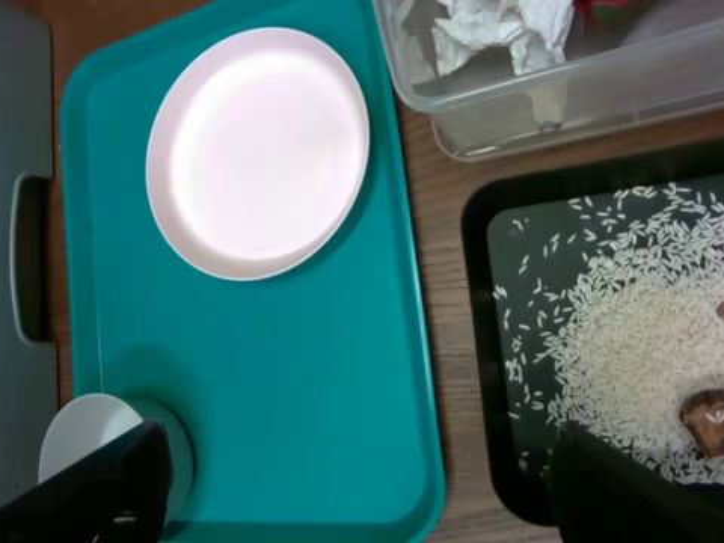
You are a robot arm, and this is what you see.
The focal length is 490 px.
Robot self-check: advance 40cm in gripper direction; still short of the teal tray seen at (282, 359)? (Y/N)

N

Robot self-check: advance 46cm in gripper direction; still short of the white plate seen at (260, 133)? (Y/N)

N

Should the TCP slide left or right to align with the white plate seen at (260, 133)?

Relative to my fingers, the white plate seen at (260, 133) is on my left.

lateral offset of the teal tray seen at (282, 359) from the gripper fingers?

Centering the tool tip on the teal tray seen at (282, 359) calls for a sideways translation of 5.6cm left.

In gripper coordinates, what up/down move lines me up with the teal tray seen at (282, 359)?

The up/down offset of the teal tray seen at (282, 359) from the tool axis, in the end effector's frame, is 13.6cm down.

